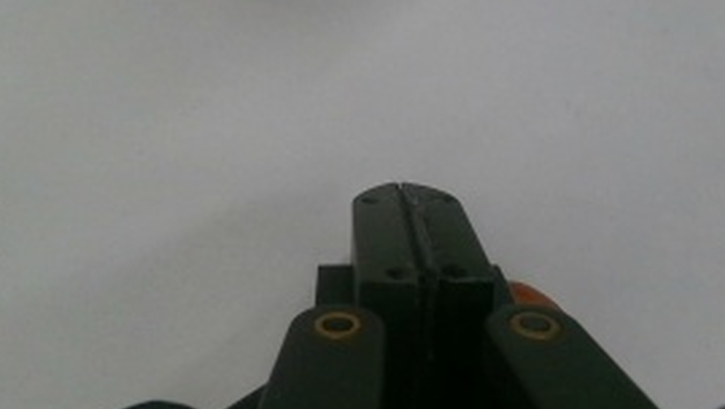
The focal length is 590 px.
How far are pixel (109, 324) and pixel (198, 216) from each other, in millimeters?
Somewhere around 27 millimeters.

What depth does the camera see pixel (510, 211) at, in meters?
That's 0.13 meters.

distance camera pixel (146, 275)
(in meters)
That's 0.11 meters.

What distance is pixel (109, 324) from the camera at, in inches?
4 inches or so.

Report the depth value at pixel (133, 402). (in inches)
Looks like 4 inches.

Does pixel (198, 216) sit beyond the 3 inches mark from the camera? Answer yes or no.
yes

